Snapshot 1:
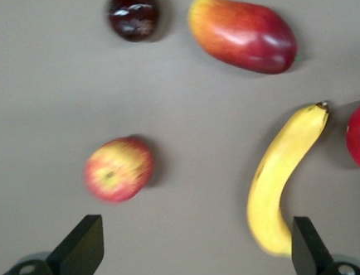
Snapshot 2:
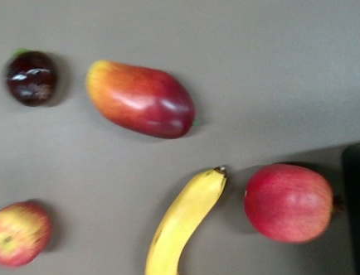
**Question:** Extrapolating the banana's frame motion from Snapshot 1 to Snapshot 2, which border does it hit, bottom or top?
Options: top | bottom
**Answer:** bottom

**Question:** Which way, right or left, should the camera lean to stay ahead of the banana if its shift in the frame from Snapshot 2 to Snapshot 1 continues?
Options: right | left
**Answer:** right

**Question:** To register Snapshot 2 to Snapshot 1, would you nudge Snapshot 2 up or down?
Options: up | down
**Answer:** up

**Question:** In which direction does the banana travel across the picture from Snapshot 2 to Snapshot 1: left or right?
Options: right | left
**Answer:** right

